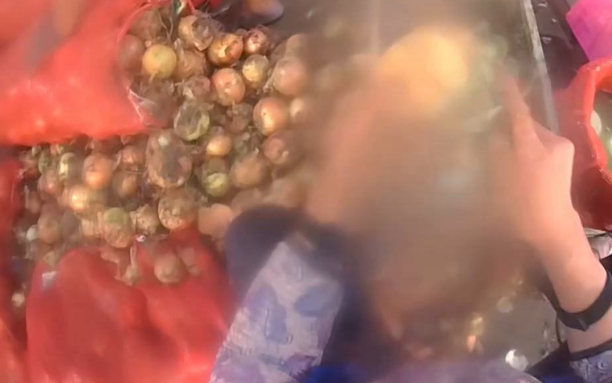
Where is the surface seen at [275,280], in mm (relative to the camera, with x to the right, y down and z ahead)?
(-32, 88, 401)

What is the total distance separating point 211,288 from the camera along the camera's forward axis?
0.755 meters

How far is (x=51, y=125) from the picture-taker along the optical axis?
2.740ft

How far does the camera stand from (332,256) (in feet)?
1.370

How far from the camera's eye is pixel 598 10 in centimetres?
70.1

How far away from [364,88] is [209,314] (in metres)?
0.553

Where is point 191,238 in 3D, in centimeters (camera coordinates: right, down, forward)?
(-23.3, 9.4, 79.8)

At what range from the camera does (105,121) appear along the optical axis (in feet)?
2.617

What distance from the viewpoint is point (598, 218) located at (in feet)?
1.980

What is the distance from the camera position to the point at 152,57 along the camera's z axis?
32.45 inches

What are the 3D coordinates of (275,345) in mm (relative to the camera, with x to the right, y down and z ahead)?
(-35, 150, 383)

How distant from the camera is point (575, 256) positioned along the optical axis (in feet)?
1.058

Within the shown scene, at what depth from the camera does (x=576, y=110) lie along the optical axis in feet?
1.861
